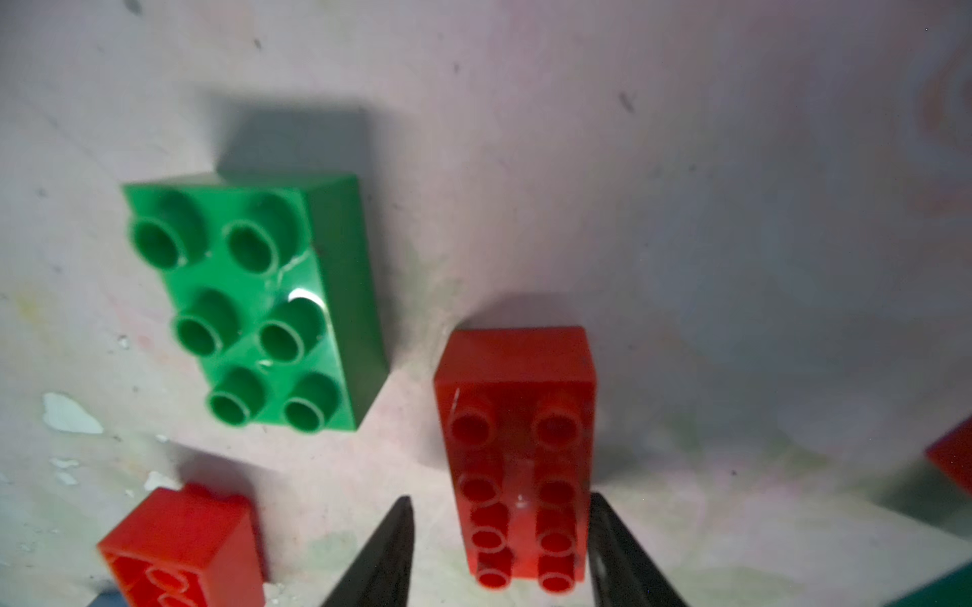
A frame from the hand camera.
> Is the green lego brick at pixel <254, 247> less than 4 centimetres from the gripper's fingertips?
no
